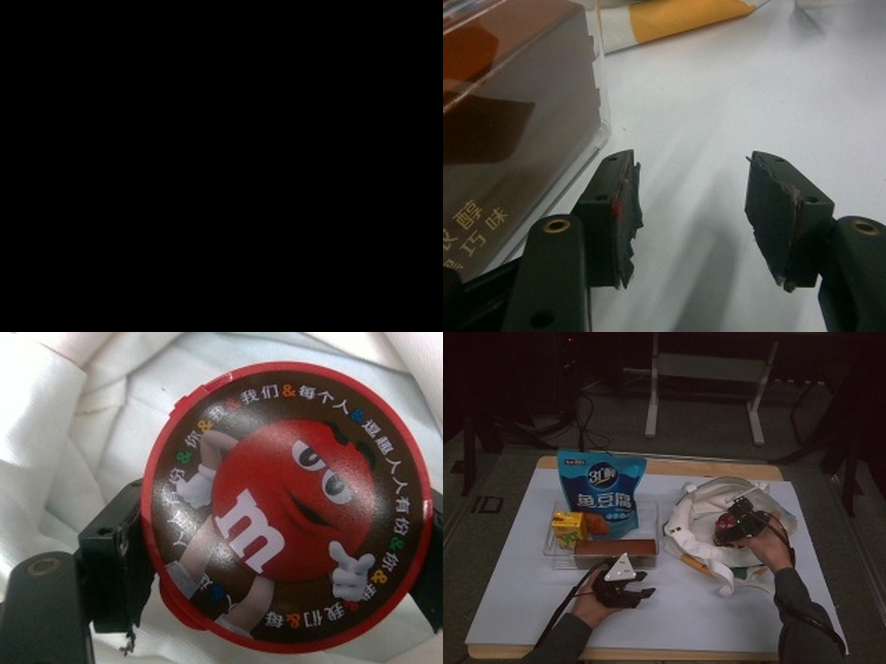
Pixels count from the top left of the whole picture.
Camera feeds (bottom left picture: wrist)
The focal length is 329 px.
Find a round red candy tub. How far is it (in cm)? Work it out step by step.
Position in the image: (286, 506)
Edges: (142, 507), (431, 507)
Size in pixels = 431 - 142 = 289 px
Physical size ~ 6.7 cm
Depth = focal length * physical size / size in pixels = 329 * 6.7 / 289 = 7.6 cm
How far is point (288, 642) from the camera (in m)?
0.074
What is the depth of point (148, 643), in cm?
15.0
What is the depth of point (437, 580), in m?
0.072
